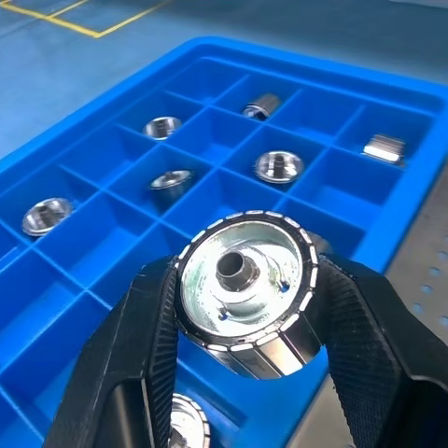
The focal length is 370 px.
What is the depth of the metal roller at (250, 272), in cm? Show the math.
Real size ≈ 4.2 cm
Opposite edges: (242, 375), (256, 211)
Size in pixels = √((256 − 242)² + (375 − 211)²) = 165 px
Distance = focal length × real size / size in pixels = 370 × 4.2 / 165 = 9.4 cm
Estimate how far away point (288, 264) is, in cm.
8.9
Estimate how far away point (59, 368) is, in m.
0.199
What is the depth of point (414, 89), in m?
0.251
